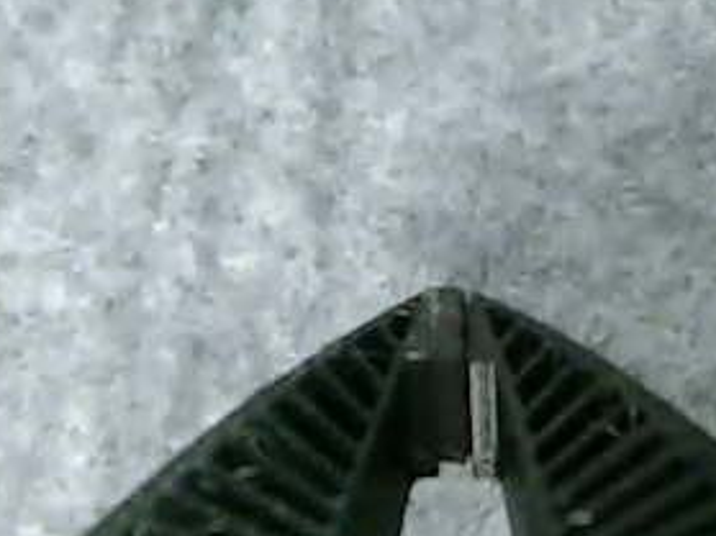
Tell me the distance from the viewpoint to pixel x=368, y=24. about 0.119 m
Tell me the distance from the viewpoint to pixel x=8, y=116. about 0.128 m
Tell me the distance from the viewpoint to pixel x=686, y=509. about 0.092 m
Tell me the distance from the viewpoint to pixel x=668, y=116. about 0.117 m
